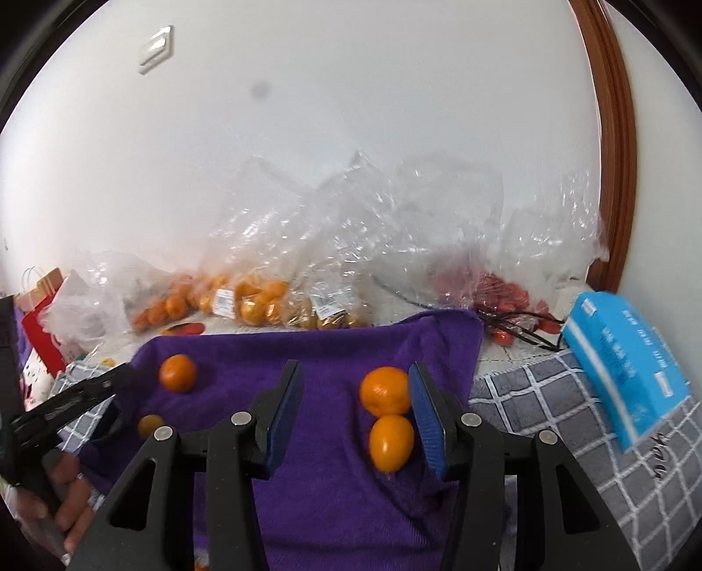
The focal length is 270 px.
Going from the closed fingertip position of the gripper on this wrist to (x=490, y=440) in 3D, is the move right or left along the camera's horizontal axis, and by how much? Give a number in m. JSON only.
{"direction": "right", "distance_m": 0.038}

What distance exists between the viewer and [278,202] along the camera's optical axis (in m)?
0.322

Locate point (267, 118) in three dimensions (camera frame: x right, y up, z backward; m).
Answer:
(-0.127, 0.260, -0.312)

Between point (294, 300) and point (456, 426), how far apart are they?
10.73 inches

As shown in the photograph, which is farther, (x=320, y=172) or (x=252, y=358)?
(x=320, y=172)

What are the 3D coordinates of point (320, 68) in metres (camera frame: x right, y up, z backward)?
(-0.049, 0.321, -0.271)

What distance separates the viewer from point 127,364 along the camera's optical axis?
0.751ft

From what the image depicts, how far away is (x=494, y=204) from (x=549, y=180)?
9.83 inches

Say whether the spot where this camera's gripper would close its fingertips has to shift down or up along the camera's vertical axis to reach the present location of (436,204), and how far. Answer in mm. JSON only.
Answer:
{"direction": "up", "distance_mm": 117}

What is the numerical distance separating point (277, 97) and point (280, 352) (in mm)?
345

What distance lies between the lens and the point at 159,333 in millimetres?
346

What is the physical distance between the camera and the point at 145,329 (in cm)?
35.1

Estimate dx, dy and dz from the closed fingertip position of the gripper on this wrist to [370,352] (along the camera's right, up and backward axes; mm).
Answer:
(13, -14, -125)

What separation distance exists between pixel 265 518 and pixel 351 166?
401mm

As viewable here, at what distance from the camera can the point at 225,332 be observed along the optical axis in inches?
13.20

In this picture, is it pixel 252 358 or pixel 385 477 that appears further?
pixel 252 358

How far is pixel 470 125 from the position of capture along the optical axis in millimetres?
297

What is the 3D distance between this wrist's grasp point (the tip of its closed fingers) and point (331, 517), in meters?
0.109

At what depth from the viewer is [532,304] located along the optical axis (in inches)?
10.69

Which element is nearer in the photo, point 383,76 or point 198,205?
point 383,76

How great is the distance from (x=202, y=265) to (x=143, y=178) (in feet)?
0.785

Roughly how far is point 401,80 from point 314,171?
7.23 inches

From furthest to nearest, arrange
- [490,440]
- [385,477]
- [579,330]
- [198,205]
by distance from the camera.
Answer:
[198,205]
[579,330]
[385,477]
[490,440]

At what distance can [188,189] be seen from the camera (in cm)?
36.8

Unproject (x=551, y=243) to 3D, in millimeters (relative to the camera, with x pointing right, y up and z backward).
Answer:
(256, 74, -282)

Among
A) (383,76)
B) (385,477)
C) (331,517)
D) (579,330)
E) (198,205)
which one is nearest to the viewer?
(331,517)

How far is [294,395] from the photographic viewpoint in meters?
0.095
